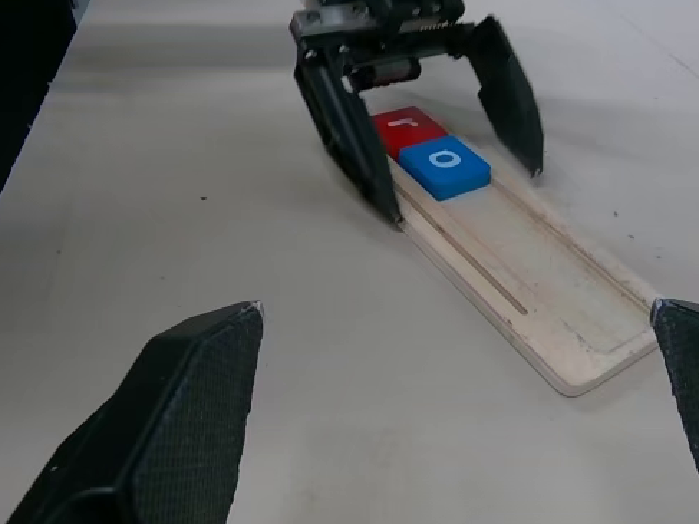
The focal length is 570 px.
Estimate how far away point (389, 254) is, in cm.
21.5
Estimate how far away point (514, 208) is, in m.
0.242
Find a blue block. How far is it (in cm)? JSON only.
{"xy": [448, 170], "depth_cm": 24.4}
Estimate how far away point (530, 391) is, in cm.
17.4
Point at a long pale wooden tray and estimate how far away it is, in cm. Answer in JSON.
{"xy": [566, 303], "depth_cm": 20.3}
